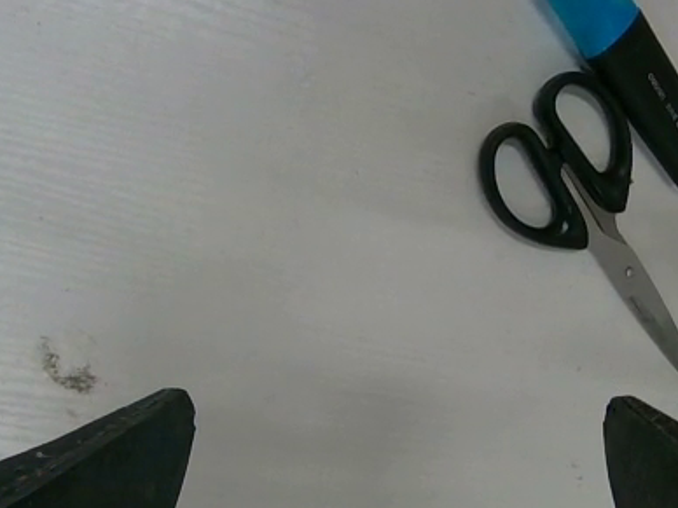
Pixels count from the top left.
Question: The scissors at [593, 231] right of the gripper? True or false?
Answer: true

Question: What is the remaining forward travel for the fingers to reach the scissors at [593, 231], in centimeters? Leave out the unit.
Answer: 12.5

